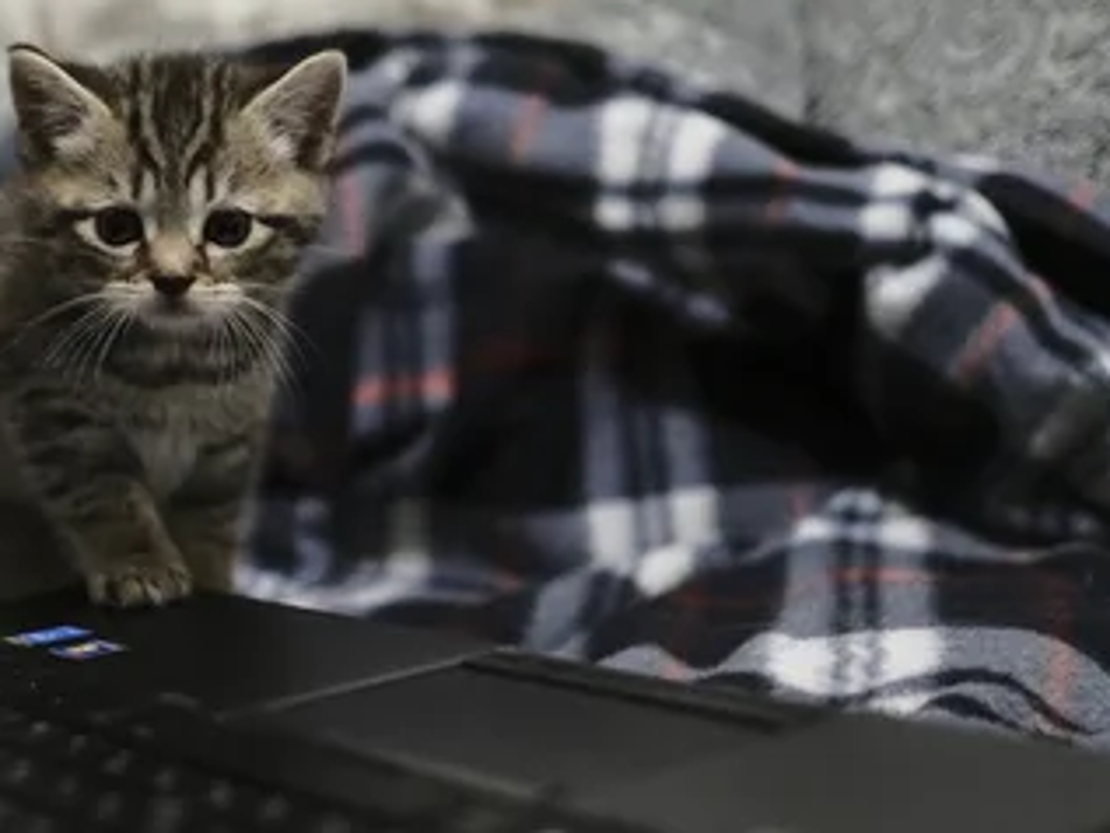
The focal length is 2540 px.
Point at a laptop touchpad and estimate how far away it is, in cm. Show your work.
Position in the image: (516, 729)
Opposite edges: (271, 715), (761, 736)
Span in pixels = sqrt((761 - 271)^2 + (736 - 715)^2) = 490 px
True span ≈ 11.0 cm
Distance from the camera = focal length * true span / span in pixels = 2540 * 11.0 / 490 = 57.0 cm
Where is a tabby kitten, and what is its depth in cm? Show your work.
Position in the image: (127, 320)
Opposite edges: (50, 586), (204, 61)
Span in pixels = sqrt((204 - 50)^2 + (586 - 61)^2) = 547 px
True span ≈ 18.7 cm
Distance from the camera = focal length * true span / span in pixels = 2540 * 18.7 / 547 = 86.8 cm
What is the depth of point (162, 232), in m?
0.860
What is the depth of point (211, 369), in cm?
87.1
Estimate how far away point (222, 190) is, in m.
0.868
